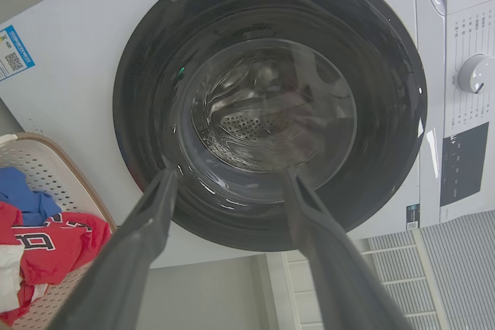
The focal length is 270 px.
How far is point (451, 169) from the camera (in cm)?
48.0
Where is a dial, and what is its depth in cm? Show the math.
Location: (476, 72)
Edges: (473, 92), (483, 54)
Size in the image = √((483 − 473)² + (92 − 54)²) = 39 px
Real size ≈ 5.7 cm
Depth = focal length × real size ÷ size in the image = 270 × 5.7 ÷ 39 = 39.5 cm
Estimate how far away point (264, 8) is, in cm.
34.8
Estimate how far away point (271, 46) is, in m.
0.405
